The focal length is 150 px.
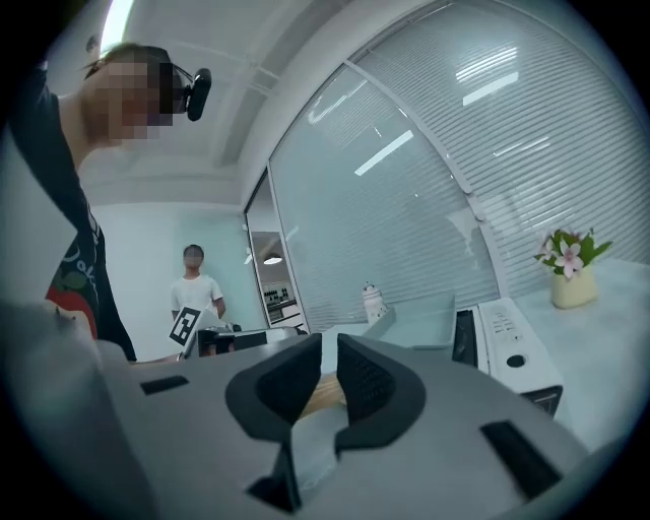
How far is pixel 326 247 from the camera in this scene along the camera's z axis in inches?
35.60

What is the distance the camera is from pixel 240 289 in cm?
178.0

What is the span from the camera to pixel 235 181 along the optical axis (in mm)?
2281

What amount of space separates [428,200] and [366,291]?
42.0 centimetres

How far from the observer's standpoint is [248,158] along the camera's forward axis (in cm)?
184.6

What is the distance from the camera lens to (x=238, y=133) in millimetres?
1840

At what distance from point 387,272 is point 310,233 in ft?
1.84

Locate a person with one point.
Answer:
(195, 289)

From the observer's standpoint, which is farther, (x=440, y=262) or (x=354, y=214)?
(x=354, y=214)

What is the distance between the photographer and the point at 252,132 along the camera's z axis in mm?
1776

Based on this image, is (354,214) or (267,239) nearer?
(354,214)

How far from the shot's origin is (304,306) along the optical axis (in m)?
1.13

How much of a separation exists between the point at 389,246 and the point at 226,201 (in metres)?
2.54

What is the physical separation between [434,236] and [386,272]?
252 millimetres

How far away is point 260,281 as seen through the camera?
6.439 feet

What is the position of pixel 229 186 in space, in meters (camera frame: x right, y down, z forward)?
(-1.665, -1.202, 2.196)

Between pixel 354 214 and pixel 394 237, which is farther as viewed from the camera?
pixel 354 214

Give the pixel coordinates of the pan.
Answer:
(427, 323)

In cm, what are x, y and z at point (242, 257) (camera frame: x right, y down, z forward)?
(-114.9, 0.0, 190.9)
